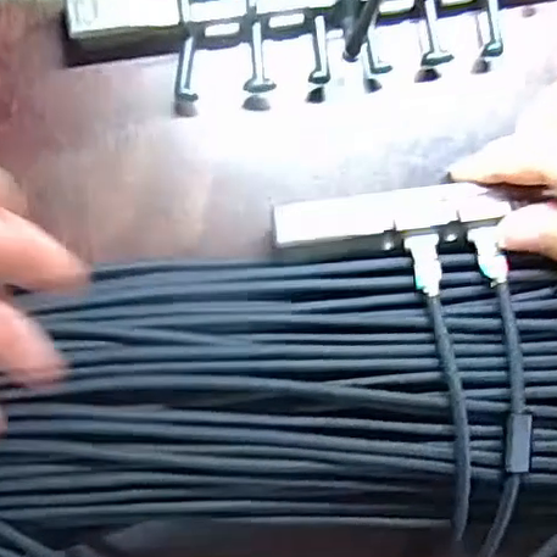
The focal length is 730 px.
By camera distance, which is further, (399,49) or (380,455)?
(399,49)

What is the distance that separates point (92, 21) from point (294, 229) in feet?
0.31

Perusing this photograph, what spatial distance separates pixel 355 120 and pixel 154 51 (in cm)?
7.5

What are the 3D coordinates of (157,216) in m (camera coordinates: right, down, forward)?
(-0.043, -0.022, 0.261)

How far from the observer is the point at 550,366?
9.65 inches

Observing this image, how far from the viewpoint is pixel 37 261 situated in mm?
191

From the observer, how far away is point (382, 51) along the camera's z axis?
27.1 centimetres

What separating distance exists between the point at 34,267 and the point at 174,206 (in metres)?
0.08

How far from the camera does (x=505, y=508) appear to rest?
23.8 centimetres

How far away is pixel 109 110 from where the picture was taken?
260mm

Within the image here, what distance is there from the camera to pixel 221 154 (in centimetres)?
26.2

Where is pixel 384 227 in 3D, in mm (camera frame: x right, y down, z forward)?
(35, -17, 243)

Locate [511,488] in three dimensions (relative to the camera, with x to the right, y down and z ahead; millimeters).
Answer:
(77, 69, 237)

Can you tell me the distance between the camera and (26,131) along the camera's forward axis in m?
0.26

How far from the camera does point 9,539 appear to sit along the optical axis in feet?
0.81

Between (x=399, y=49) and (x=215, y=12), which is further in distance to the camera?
(x=399, y=49)

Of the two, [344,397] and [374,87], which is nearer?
[344,397]

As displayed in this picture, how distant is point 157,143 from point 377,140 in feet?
0.26

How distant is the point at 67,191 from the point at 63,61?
4.5 cm

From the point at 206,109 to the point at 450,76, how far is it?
0.09 m

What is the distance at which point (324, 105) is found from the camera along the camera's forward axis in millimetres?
268
